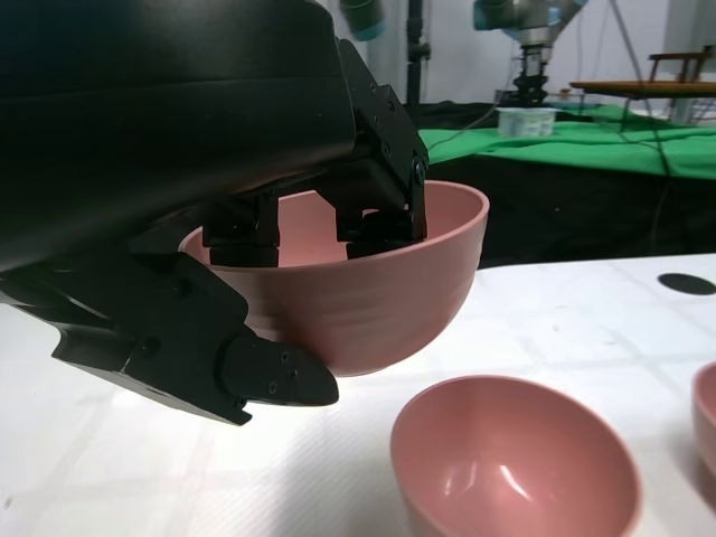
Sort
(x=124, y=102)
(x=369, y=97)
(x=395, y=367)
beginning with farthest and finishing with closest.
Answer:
(x=395, y=367)
(x=369, y=97)
(x=124, y=102)

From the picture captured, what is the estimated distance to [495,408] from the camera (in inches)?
10.78

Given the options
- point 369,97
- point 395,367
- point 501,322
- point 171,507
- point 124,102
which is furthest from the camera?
point 501,322

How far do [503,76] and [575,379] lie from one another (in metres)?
1.732

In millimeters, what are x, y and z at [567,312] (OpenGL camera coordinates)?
(215, -47, -466)

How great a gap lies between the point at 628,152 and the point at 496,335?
595 mm

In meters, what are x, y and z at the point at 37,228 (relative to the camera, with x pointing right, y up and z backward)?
(-0.040, 0.005, -0.054)

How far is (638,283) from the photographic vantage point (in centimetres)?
52.0

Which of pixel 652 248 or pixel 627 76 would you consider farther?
pixel 627 76

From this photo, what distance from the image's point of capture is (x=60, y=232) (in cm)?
5.6

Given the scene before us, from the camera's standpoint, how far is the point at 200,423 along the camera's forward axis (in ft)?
1.075

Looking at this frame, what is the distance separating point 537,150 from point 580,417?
0.678 m

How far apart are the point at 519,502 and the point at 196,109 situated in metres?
0.269

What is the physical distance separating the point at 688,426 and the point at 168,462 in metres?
0.360

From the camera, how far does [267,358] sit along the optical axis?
111mm

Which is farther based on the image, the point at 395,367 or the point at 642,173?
the point at 642,173

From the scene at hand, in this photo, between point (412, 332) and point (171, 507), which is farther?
point (171, 507)

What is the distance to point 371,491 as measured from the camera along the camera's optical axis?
0.887 ft

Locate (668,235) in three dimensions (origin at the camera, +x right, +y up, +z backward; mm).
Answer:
(594, 65, -857)

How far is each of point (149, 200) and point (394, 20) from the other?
5.783 feet

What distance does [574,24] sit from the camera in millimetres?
1674

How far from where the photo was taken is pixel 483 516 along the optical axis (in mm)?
245

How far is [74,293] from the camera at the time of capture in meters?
0.072
